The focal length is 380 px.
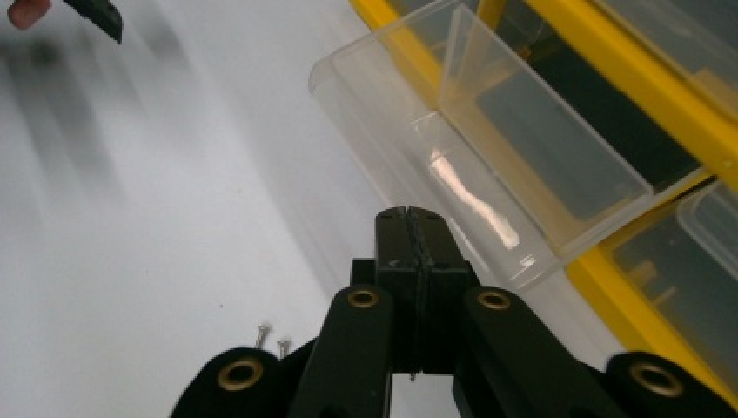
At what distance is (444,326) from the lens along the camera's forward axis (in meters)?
0.076

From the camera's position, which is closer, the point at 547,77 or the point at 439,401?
the point at 439,401

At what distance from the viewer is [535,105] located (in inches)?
6.52

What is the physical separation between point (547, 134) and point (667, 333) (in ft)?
0.392

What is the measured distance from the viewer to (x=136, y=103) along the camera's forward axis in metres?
0.275

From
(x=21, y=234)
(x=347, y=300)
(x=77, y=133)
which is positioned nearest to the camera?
(x=347, y=300)

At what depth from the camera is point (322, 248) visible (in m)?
0.232

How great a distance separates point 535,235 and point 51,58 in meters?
0.379

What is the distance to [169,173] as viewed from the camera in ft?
0.831

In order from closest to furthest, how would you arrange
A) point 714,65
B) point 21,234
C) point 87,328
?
1. point 714,65
2. point 87,328
3. point 21,234

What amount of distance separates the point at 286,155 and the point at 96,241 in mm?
130

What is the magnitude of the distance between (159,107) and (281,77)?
0.091 m

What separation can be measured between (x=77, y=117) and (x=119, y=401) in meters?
0.199

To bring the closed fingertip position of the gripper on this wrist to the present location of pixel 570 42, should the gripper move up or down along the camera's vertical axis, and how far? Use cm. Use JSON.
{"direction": "up", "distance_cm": 7.3}

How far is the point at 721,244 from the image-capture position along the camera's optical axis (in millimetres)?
131

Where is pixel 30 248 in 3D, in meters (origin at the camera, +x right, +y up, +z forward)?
(-0.211, -0.025, 0.235)

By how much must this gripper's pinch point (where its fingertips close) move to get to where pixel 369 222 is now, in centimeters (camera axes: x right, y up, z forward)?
(-0.8, -0.2, 12.5)

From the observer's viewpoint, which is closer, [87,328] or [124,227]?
[87,328]

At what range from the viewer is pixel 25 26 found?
23.8 centimetres

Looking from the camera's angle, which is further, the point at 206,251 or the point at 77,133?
the point at 77,133

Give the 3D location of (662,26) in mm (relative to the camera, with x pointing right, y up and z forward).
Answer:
(104, 65, 134)

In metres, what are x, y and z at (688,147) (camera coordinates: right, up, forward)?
(0.111, 0.021, 0.130)

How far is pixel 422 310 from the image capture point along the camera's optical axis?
0.251ft

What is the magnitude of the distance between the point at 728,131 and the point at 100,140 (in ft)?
1.107

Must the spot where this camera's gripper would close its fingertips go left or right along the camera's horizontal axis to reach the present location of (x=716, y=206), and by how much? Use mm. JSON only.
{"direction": "right", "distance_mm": 111}

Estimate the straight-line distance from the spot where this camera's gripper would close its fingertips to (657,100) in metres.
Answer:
0.104

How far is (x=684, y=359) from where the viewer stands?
0.186m
